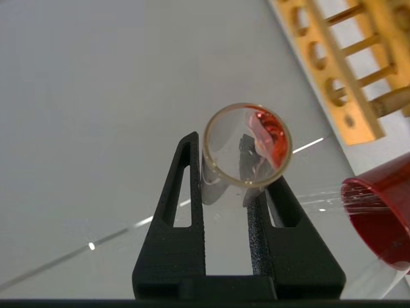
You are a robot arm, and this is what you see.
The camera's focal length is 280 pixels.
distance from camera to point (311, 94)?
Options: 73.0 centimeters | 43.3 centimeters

43.3 centimeters

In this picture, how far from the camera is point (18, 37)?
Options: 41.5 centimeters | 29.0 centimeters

41.5 centimeters

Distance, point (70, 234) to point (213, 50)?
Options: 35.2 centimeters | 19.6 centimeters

35.2 centimeters

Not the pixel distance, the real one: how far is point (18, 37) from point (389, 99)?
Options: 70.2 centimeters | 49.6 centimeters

49.6 centimeters

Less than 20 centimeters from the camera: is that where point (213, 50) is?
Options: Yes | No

No

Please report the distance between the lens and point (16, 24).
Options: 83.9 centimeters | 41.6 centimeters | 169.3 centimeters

41.6 centimeters

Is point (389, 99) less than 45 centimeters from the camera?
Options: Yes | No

Yes

